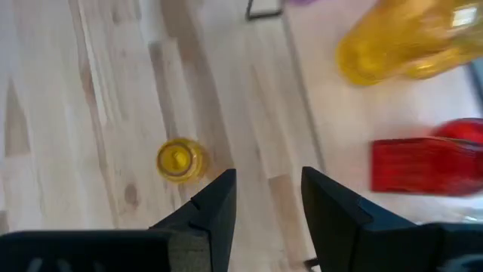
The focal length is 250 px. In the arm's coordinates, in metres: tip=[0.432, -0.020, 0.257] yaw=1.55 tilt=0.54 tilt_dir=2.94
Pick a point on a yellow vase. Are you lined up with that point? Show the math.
Yellow vase: pixel (416, 37)
Spot straight below the gripper: (234, 178)
Error right in the picture: about 0.125 m
Error up in the picture: about 0.105 m
Picture right, in the arm's axes = (cos(yaw), sin(yaw)) = (cos(1.55), sin(1.55)) = (0.021, 1.000)
Picture up, in the arm's axes = (-sin(yaw), cos(yaw)) = (-1.000, 0.021)
Move = error right * picture right + error up * picture up = 0.125 * (0.021, 1.000) + 0.105 * (-1.000, 0.021) = (-0.102, 0.127) m
Target = tip + move = (0.432, -0.020) + (-0.102, 0.127) = (0.330, 0.107) m
Distance to move = sqrt((-0.102)^2 + 0.127^2) = 0.163 m
Lined up (within 0.02 m)? 0.163 >= 0.02, so no
